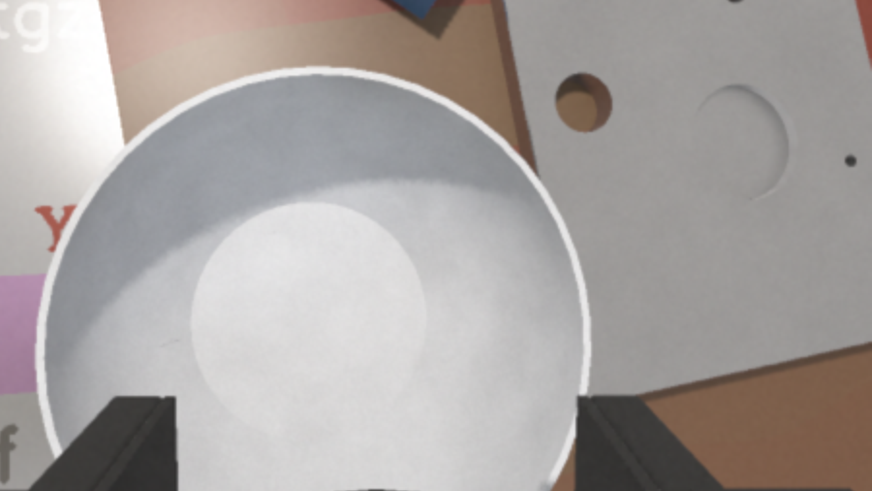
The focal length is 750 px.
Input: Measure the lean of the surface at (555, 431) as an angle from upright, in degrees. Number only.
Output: 2
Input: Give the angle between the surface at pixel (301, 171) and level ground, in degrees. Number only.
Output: 52
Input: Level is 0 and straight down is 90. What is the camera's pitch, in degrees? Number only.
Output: 77
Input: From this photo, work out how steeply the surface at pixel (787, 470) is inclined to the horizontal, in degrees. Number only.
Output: 0
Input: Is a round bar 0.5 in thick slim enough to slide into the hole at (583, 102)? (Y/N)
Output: Y
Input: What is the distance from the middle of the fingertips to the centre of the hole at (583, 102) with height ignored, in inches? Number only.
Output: 5.0
